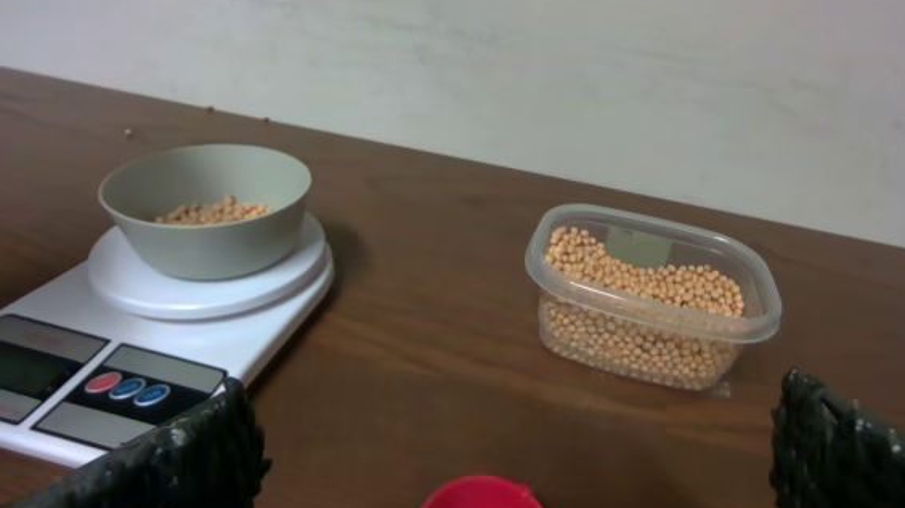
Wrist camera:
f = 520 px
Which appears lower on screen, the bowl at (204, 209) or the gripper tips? The gripper tips.
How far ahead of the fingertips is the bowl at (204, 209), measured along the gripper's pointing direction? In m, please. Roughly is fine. 0.26 m.
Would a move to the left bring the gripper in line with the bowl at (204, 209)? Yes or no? Yes.
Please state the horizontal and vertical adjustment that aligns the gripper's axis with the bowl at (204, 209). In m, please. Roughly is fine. Left: 0.21 m and down: 0.05 m.
